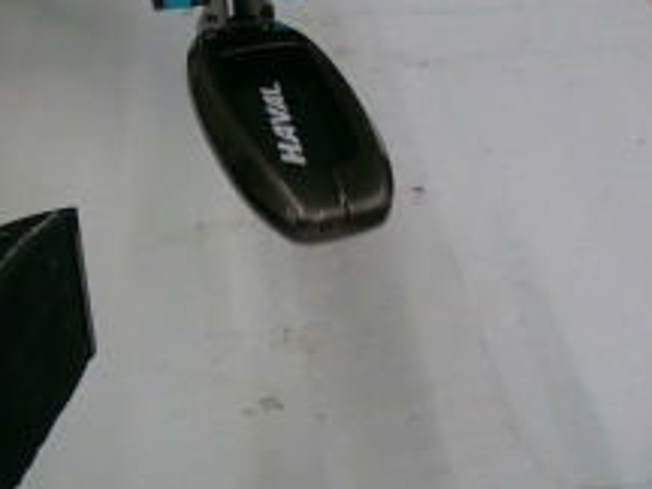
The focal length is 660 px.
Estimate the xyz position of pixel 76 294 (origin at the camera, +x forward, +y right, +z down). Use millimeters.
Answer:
(88, -33, 7)

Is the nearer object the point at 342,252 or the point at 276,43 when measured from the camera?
the point at 276,43

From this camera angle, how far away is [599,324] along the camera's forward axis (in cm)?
31.7

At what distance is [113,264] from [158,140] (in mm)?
86

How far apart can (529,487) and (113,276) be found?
202mm

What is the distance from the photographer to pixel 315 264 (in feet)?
1.058

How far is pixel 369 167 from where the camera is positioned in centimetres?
15.1

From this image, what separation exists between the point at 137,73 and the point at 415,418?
0.862 feet

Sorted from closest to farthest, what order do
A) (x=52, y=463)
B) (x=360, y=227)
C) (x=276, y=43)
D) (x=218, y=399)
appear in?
(x=360, y=227)
(x=276, y=43)
(x=52, y=463)
(x=218, y=399)

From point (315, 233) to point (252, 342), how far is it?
160 mm

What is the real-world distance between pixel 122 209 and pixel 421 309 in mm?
157

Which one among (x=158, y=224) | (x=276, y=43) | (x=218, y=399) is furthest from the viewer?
(x=158, y=224)

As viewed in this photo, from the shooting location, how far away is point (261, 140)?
159mm

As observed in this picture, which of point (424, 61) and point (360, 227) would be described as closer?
point (360, 227)

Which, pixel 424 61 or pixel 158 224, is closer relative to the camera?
pixel 158 224

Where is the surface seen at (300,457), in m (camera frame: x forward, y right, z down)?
(0.264, -0.010, 0.084)

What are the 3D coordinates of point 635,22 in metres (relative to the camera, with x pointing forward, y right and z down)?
(0.491, 0.235, -0.169)

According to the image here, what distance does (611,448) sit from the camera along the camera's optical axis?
0.917 ft

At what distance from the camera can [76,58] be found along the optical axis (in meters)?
0.400

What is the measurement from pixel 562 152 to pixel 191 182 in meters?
0.218

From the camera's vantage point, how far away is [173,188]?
0.343 m

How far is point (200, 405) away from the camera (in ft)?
0.896

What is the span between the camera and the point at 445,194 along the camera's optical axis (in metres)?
0.360
